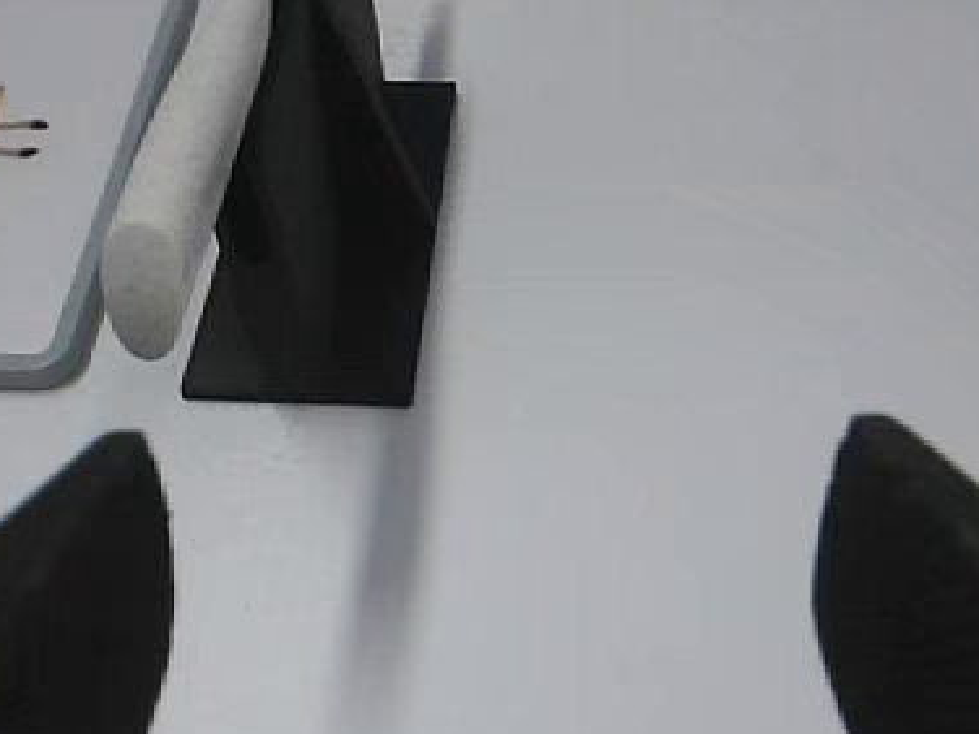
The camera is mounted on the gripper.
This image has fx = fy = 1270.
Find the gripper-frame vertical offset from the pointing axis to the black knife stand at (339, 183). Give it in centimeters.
Down: 8.3 centimeters.
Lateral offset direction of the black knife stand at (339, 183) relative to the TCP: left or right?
Left.
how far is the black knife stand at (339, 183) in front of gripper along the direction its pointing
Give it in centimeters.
31.0 centimeters.
